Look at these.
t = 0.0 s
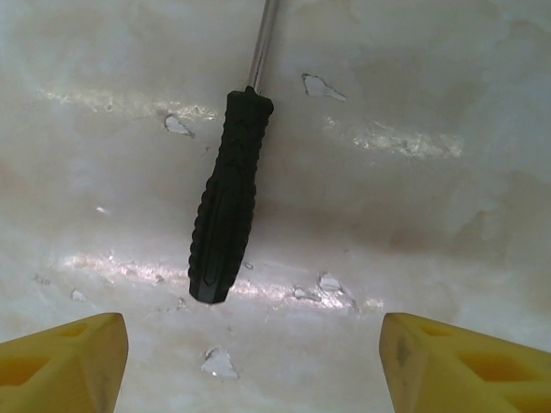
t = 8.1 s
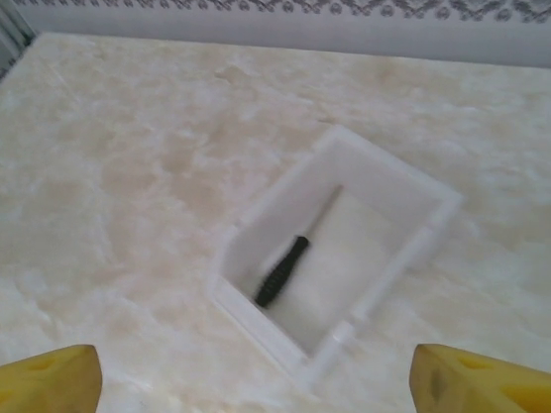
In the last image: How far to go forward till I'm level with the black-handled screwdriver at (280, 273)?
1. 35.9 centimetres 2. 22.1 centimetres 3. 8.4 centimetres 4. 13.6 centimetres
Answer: 2
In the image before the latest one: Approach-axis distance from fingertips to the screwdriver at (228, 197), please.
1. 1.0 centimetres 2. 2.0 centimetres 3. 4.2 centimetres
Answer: 3
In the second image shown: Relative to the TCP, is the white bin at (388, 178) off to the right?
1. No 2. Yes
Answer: 2
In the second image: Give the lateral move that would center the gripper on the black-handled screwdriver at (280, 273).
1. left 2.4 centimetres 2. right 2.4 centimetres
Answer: 2
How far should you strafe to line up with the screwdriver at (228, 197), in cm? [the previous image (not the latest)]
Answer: left 0.8 centimetres
